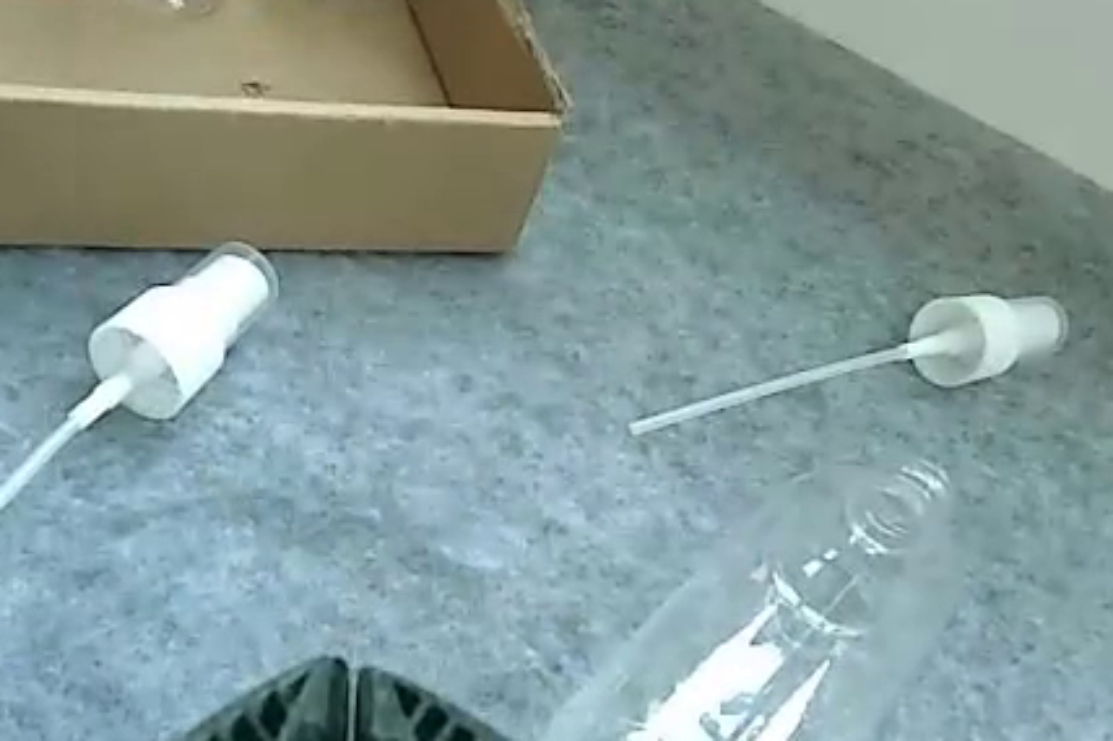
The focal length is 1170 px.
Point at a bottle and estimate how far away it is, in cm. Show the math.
Pixel: (729, 721)
Opposite edges: (697, 576), (874, 729)
Size in pixels = √((874 - 697)² + (729 - 576)²) = 234 px
Actual size ≈ 4.5 cm
Depth = focal length · actual size / size in pixels = 1170 · 4.5 / 234 = 22.5 cm
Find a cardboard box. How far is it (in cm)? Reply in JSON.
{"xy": [24, 110], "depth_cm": 23.5}
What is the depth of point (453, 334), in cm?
28.1
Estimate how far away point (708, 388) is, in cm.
28.8
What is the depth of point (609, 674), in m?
0.228
